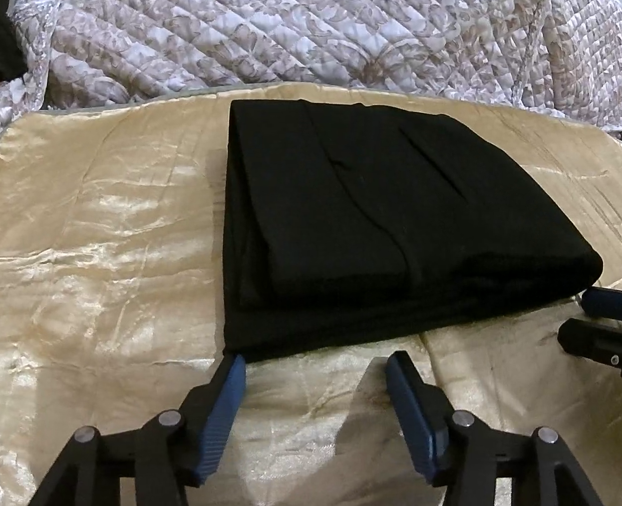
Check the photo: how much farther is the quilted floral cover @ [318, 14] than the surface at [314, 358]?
The quilted floral cover @ [318, 14] sits 19.3 cm further back.
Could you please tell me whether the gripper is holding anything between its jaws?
No, there is nothing held between the gripper's open jaws.
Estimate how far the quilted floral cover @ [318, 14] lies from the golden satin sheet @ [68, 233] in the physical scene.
It's about 37.5 cm.
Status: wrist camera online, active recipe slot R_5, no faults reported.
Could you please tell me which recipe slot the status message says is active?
The active recipe slot is R_5.
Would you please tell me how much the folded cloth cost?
I'm sorry, but I can't tell the price of the folded cloth from the photo.
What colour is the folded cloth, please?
The folded cloth is black.
